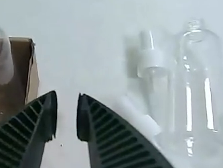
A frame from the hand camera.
The scene depth at the point at 195,6 is 31 cm.
The depth of the point at 187,19 is 30 cm.
In the real scene, the point at 61,125 and the point at 125,156 are separated by 14 cm, point to point.
Looking through the camera, the point at 95,141 is about 11 cm away.
Of the point at 61,125 and the point at 45,28, the shallower in depth is the point at 61,125.
Of the two, the point at 125,156 and the point at 11,21, the one nearest the camera is the point at 125,156.
